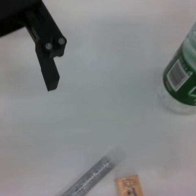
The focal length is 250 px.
Operator: Could you estimate how far the point at column 89, row 71 is from the camera?
Robot: About 296 millimetres
Operator: Estimate depth: the grey art knife located at column 93, row 175.
Robot: About 238 millimetres
Operator: Less than 100 millimetres between the lens and the small tan eraser located at column 129, row 186?
Robot: No
Operator: More than 400 millimetres between the camera and the point at column 136, row 82?
Robot: No
